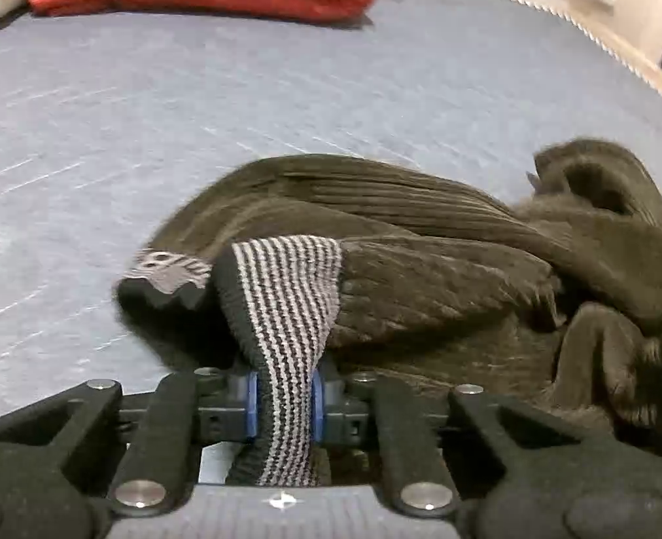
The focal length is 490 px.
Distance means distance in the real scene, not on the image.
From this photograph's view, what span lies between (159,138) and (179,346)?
241 mm

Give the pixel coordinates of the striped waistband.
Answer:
(292,308)

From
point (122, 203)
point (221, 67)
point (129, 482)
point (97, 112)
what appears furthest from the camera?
point (221, 67)

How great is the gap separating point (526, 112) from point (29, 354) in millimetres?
686

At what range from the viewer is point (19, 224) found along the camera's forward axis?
324 mm

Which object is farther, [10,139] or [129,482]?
[10,139]

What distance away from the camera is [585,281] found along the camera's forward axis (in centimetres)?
32.9

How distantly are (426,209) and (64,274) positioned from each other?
264 millimetres

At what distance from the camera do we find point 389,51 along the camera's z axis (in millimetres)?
716

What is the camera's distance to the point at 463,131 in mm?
563

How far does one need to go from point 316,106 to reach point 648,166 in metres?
0.54

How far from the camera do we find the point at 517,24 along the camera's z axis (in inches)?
41.98

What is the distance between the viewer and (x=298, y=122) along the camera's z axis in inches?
19.81

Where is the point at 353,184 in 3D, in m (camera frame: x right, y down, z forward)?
(0.017, -0.063, 0.358)

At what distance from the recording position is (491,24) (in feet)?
3.28

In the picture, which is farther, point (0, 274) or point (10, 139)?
point (10, 139)

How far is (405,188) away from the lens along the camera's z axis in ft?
1.17

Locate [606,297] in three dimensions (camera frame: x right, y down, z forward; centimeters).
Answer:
(20.8, 2.4, 32.5)
